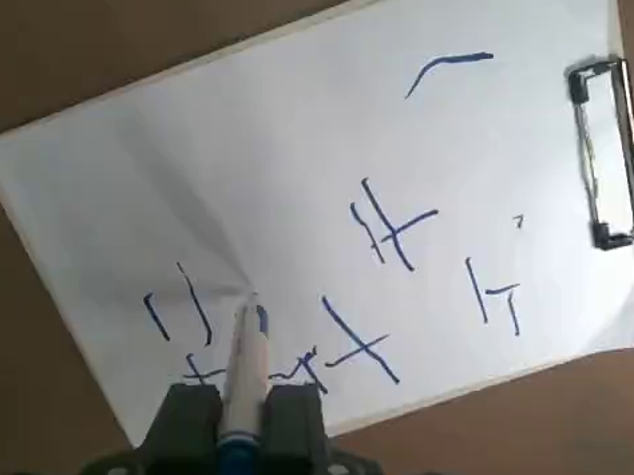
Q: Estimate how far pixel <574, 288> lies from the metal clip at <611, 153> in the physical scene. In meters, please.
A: 0.073 meters
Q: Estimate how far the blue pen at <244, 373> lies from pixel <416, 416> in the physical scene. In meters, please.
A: 0.182 meters
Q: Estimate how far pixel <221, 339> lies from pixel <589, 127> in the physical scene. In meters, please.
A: 0.216 meters
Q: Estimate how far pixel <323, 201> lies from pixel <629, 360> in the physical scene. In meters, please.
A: 0.205 meters
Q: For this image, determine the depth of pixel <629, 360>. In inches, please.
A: 12.2 inches
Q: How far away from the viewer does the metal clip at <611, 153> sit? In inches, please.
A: 10.6 inches
